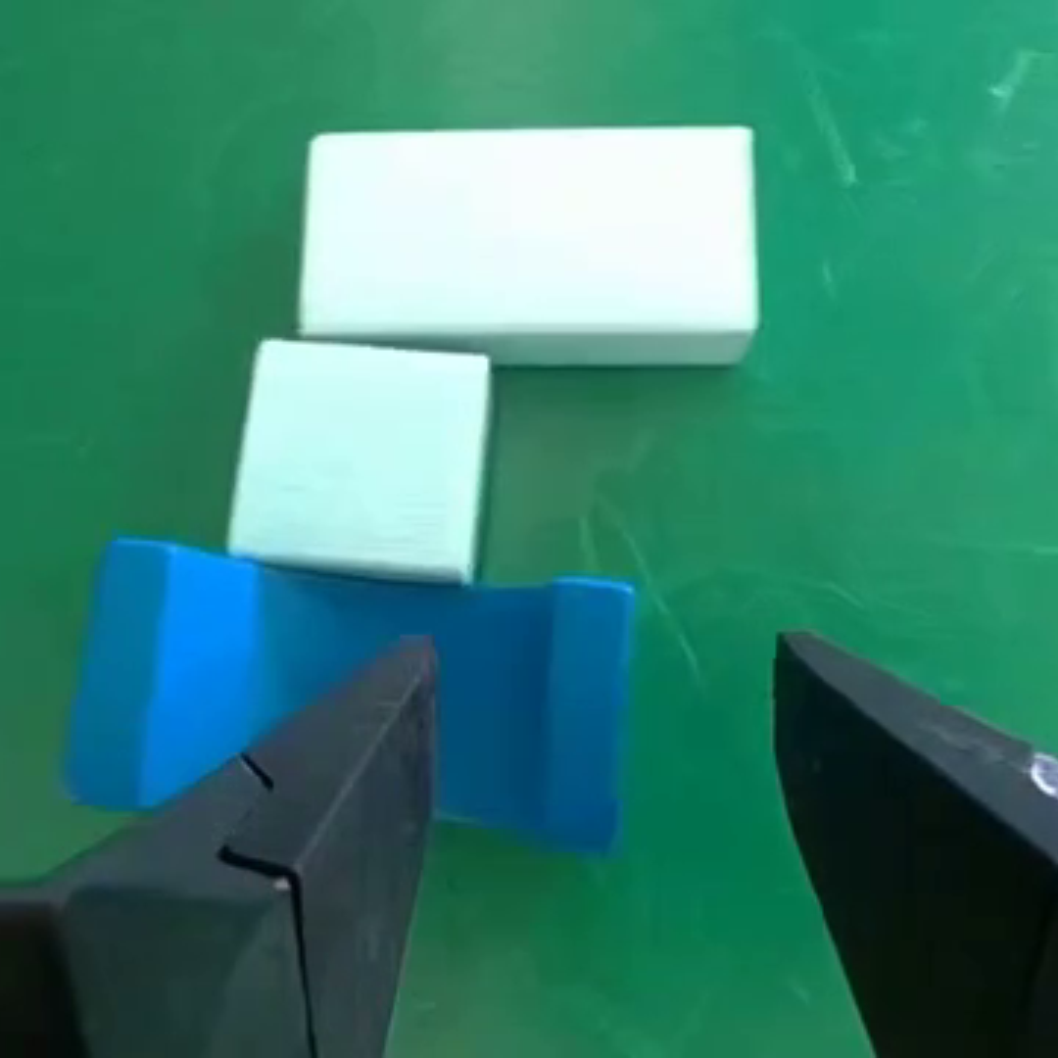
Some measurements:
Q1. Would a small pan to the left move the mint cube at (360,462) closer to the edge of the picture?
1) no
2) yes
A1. 1)

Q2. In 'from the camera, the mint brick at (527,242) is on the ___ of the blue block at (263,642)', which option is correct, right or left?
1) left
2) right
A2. 2)

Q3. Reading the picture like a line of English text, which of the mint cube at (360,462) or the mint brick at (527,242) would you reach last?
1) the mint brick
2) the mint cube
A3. 1)

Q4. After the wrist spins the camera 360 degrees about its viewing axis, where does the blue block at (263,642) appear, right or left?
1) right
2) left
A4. 2)

